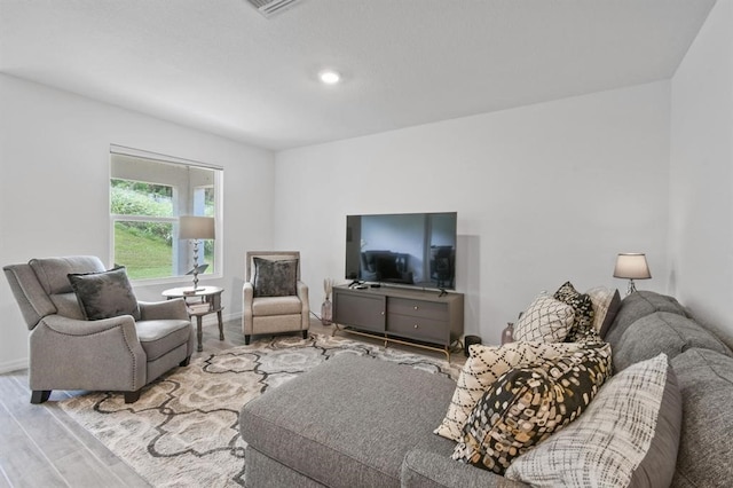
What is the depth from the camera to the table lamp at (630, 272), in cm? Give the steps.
Opposite edges: (628, 253), (628, 294)
Actual size across the view ≈ 30.8 cm
Apparent size = 294 - 253 = 41 px
Focal length ≈ 340 px
Depth = focal length * actual size / apparent size = 340 * 30.8 / 41 = 255.4 cm
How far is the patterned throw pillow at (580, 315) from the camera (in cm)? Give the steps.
Opposite edges: (568, 281), (582, 337)
Actual size across the view ≈ 34.7 cm
Apparent size = sqrt((582 - 568)^2 + (337 - 281)^2) = 58 px
Depth = focal length * actual size / apparent size = 340 * 34.7 / 58 = 203.4 cm
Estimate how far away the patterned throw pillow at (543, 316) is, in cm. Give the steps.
Opposite edges: (515, 323), (573, 323)
Actual size across the view ≈ 33.4 cm
Apparent size = 573 - 515 = 58 px
Depth = focal length * actual size / apparent size = 340 * 33.4 / 58 = 195.8 cm
